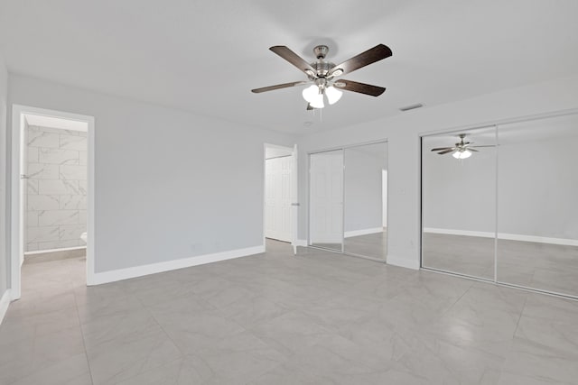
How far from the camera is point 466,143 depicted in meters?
4.22

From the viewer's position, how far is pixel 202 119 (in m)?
4.85

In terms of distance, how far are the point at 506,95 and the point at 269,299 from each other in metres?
4.22

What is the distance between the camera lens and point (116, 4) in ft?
6.59

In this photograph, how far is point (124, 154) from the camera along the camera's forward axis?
3986 millimetres

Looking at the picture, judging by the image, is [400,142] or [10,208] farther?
[400,142]

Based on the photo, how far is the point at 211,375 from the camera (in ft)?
6.11

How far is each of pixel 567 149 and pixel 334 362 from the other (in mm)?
4028

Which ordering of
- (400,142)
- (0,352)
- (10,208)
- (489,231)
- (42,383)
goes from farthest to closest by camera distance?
1. (400,142)
2. (489,231)
3. (10,208)
4. (0,352)
5. (42,383)

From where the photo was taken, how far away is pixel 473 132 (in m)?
4.09

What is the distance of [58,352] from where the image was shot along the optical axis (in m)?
2.14

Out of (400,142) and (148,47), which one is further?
(400,142)

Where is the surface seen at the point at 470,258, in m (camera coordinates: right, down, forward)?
(2.93, 1.06, 4.30)

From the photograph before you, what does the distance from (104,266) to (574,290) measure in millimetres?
6222

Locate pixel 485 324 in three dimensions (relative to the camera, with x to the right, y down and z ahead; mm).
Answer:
(1915, 1286, 2604)

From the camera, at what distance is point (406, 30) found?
2338 millimetres

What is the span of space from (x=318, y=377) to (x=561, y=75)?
4.33m

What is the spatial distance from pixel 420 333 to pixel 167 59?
3684 mm

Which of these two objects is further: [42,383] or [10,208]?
[10,208]

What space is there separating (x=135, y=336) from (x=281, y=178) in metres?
5.22

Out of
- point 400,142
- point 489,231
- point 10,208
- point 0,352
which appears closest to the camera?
point 0,352

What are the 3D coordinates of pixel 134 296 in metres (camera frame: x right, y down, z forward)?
(-1.91, 1.28, 3.30)

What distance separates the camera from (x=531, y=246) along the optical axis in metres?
3.75
